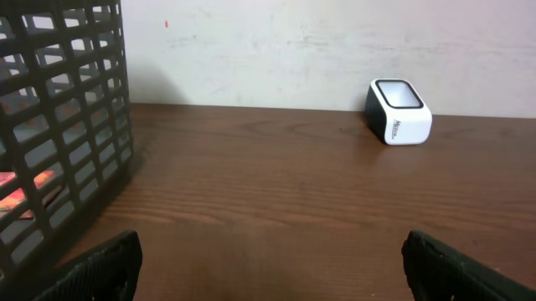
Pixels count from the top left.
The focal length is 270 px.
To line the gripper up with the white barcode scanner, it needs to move 219 mm right.
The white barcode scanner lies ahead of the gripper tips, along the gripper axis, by 379 mm.
